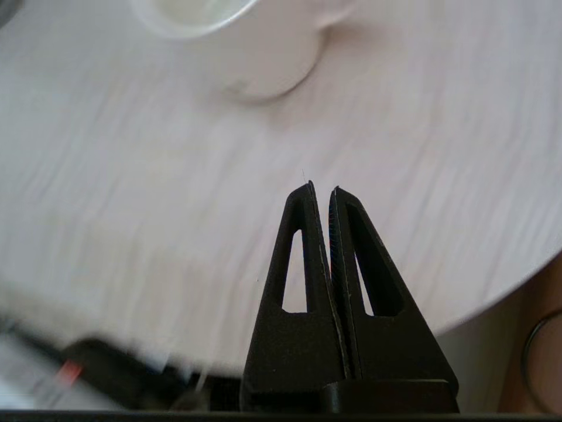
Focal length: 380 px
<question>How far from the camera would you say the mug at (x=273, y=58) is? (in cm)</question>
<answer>The mug at (x=273, y=58) sits about 23.9 centimeters away.</answer>
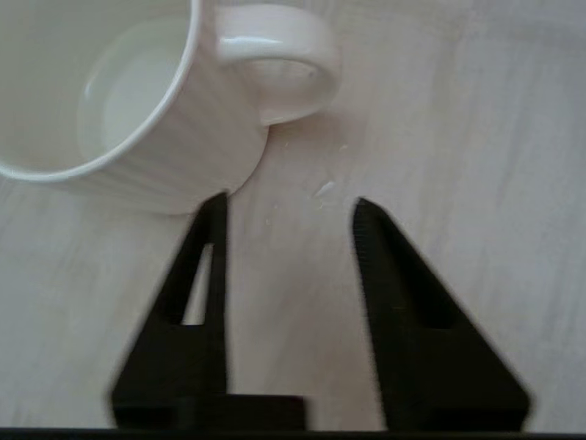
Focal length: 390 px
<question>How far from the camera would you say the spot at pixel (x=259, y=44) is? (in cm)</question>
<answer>The spot at pixel (x=259, y=44) sits about 12.3 centimeters away.</answer>
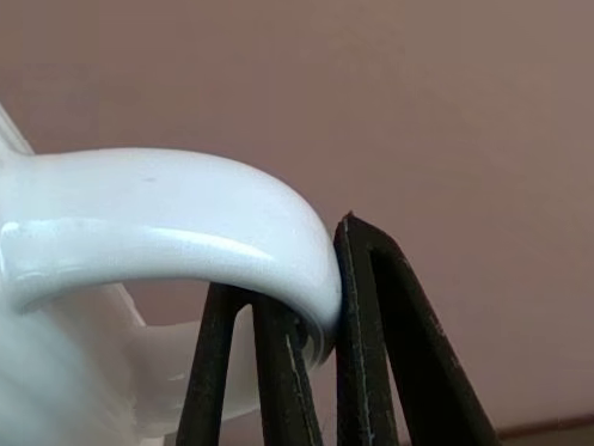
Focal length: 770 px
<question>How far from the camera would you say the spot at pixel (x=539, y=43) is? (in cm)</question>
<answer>The spot at pixel (x=539, y=43) sits about 25.2 centimeters away.</answer>
